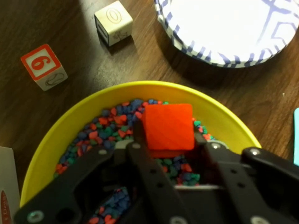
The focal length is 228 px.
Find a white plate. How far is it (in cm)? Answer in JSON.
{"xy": [231, 28], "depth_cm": 25.9}
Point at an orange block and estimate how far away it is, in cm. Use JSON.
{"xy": [168, 124], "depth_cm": 14.4}
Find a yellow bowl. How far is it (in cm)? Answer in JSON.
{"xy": [156, 86], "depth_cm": 17.5}
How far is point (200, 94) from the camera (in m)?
0.173
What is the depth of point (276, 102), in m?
0.249
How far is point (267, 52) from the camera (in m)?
0.218
